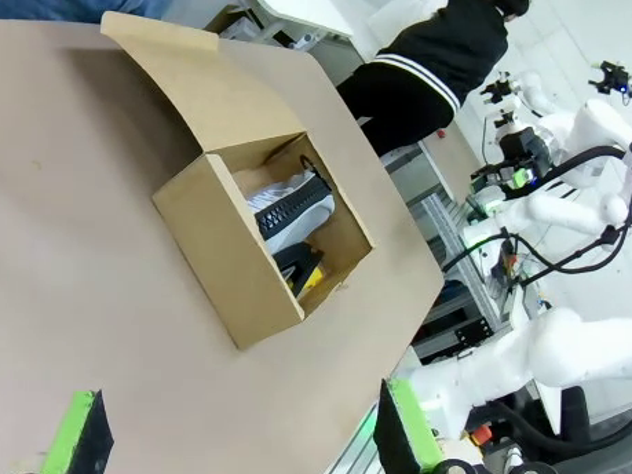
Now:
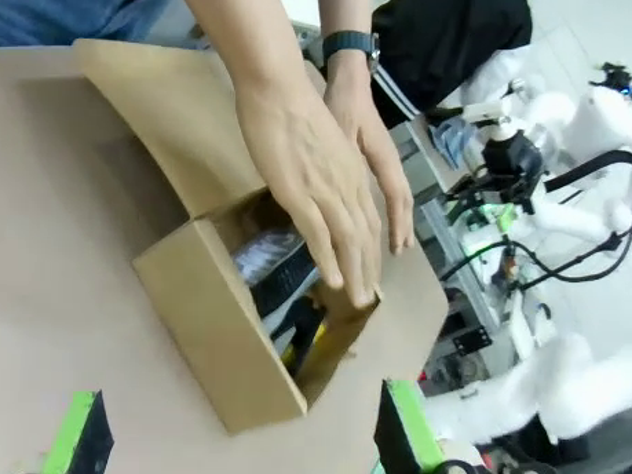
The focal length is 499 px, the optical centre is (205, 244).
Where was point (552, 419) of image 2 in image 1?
[545, 376]
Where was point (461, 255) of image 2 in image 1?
[462, 248]
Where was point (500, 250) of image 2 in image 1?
[499, 242]
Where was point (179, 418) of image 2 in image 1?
[192, 331]
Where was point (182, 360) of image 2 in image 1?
[195, 282]
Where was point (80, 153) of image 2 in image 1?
[106, 107]
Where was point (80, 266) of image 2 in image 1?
[107, 195]
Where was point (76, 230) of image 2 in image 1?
[103, 166]
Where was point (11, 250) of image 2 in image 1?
[49, 175]
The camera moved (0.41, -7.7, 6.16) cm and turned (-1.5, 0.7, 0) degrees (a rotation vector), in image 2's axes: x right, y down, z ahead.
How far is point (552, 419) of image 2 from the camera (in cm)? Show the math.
Match in image 1: (545, 376)
Lens distortion: too large to triangulate
Estimated depth ≈ 62.2 cm
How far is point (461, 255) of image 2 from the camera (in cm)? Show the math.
Match in image 1: (462, 248)
Lens distortion: too large to triangulate
Estimated depth ≈ 172.2 cm
